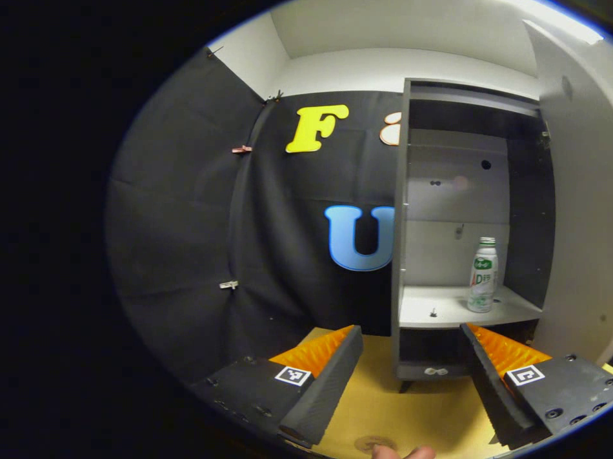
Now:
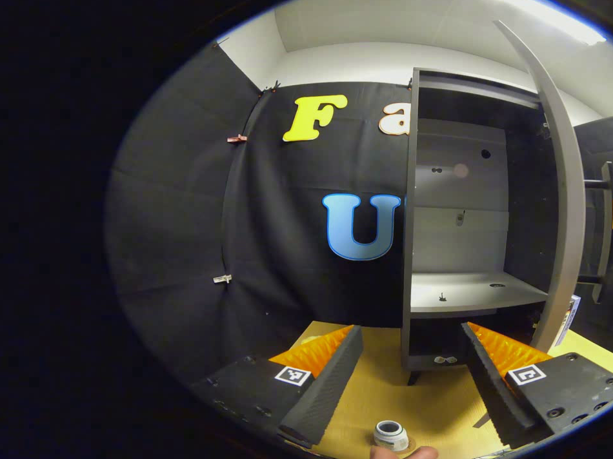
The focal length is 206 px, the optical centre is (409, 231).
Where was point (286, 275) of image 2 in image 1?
[289, 284]
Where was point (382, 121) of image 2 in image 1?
[383, 131]
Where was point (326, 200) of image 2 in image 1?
[328, 212]
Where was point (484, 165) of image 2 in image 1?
[484, 177]
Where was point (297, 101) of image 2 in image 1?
[300, 111]
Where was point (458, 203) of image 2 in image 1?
[457, 216]
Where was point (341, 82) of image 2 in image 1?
[343, 92]
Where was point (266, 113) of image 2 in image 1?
[270, 124]
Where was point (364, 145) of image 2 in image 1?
[366, 156]
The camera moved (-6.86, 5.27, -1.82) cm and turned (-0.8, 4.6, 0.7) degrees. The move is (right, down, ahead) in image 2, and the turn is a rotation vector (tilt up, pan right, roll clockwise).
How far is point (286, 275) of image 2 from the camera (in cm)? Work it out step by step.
In image 1: (289, 284)
Lens distortion: too large to triangulate
Depth by eye ≈ 85.6 cm
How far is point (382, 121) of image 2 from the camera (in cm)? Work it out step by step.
In image 1: (383, 131)
Lens distortion: too large to triangulate
Depth by eye ≈ 92.7 cm
